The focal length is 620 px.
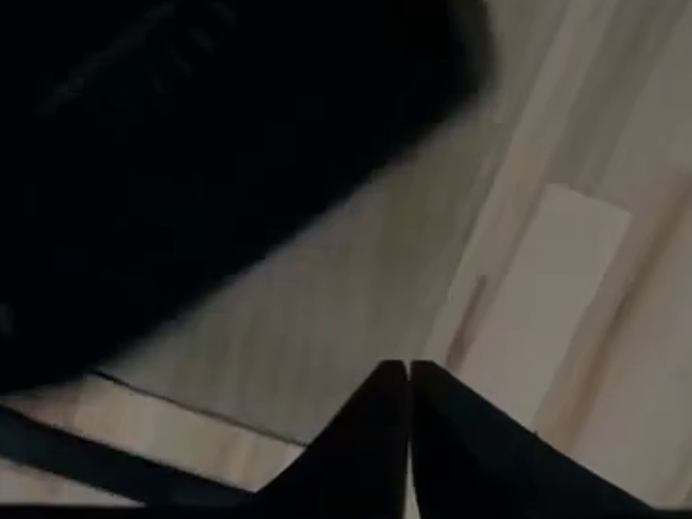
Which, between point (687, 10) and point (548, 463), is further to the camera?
point (687, 10)

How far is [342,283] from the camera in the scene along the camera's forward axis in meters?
0.139

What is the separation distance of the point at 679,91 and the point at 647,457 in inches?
7.09

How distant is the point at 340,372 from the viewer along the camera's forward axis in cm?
14.3

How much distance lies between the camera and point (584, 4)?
0.251 meters

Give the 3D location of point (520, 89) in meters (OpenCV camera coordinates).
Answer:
(0.074, -0.072, 0.262)

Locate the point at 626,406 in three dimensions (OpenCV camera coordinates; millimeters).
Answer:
(140, 73, 299)

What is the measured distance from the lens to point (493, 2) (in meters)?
0.254

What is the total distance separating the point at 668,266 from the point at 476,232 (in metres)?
0.090

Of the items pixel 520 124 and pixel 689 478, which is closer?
pixel 520 124

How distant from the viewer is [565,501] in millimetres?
59

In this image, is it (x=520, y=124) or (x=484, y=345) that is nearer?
(x=520, y=124)

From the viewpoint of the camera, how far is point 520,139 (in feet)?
0.879

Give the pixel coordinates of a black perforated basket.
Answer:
(35, 150)

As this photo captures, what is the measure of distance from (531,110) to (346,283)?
16.4 centimetres

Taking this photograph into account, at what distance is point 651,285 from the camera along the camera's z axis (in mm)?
281

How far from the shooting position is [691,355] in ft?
0.947

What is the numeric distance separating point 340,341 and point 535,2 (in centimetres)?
18.3
